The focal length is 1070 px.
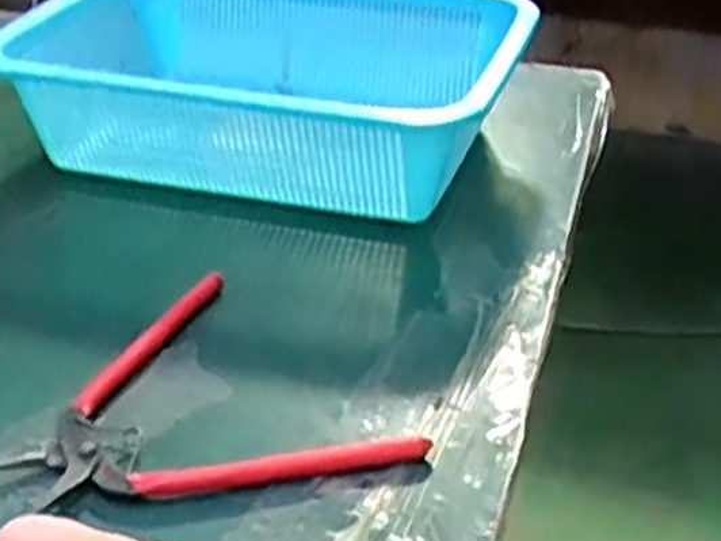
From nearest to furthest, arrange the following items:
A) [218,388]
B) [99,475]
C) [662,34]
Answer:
[99,475] → [218,388] → [662,34]

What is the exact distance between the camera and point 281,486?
382 millimetres

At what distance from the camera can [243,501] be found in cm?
37.6

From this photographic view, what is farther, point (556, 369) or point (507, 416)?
point (556, 369)

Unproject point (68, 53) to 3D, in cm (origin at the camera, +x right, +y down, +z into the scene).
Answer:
(-15.9, -11.8, 58.8)

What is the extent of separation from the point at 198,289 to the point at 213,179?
0.087 metres

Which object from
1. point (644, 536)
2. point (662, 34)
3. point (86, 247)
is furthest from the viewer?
point (662, 34)

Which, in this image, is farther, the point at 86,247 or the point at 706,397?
the point at 706,397

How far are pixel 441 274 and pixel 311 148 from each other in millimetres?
85

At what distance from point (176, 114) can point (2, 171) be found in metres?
0.119

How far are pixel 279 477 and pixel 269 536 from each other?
0.081 feet

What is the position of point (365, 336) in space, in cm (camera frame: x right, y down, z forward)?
(0.2, 2.8, 45.5)

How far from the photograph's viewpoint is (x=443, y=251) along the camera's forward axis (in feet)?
1.683

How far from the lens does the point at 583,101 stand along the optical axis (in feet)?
2.103

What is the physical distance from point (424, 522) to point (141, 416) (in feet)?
0.392

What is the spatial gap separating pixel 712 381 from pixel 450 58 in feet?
3.140

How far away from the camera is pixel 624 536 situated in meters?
1.409

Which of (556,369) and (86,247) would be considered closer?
(86,247)

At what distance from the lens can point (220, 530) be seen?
1.197 ft

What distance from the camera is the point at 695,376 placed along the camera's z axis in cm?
142.7

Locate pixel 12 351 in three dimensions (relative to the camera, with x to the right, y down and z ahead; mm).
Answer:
(-142, 33, 449)

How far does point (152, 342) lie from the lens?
44.7cm

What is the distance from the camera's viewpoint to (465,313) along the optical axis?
475mm
